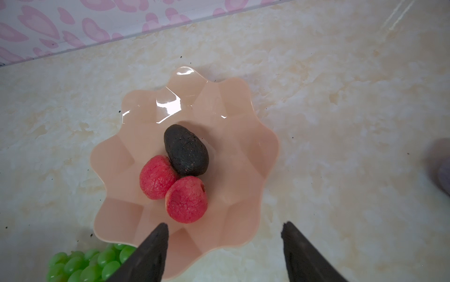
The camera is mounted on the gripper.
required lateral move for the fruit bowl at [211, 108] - left
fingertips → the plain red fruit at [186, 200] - 99 millimeters
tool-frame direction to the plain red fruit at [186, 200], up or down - down
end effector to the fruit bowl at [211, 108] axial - 192 millimeters
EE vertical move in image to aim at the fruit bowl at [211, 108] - up
